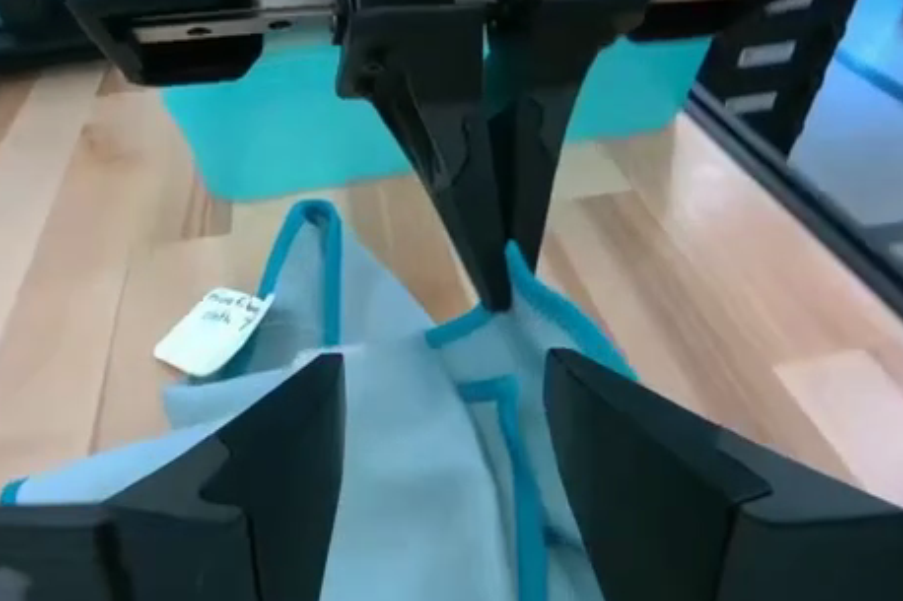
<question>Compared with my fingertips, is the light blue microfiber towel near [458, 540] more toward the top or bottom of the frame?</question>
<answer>The light blue microfiber towel near [458, 540] is closer to the bottom edge than the fingertips.</answer>
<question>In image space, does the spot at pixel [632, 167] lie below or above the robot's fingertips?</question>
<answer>The spot at pixel [632, 167] appears above the robot's fingertips in the image.</answer>
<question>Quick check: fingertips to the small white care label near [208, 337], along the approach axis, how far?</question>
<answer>11.2 cm more.</answer>
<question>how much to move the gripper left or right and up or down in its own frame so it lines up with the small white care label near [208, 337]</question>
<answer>Move the gripper 7.4 cm to the left and 4.7 cm down.</answer>
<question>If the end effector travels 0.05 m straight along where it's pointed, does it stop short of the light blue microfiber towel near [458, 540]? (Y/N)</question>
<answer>N.</answer>
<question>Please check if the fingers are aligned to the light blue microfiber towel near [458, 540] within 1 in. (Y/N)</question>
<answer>N.</answer>
